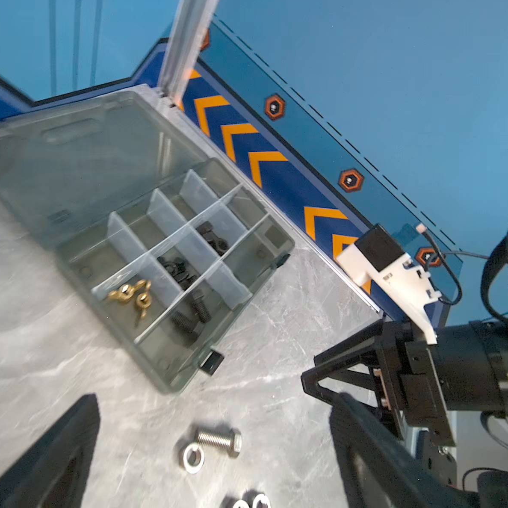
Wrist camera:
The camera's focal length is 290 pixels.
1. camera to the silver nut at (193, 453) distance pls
about 30.9 centimeters
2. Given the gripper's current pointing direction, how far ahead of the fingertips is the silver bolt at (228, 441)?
about 13.3 centimeters
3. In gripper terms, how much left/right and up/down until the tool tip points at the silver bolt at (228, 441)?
right by 1.2 centimeters, down by 23.9 centimeters
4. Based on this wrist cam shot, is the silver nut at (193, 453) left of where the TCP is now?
yes
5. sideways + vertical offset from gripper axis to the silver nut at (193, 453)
left by 2.5 centimeters, down by 23.7 centimeters
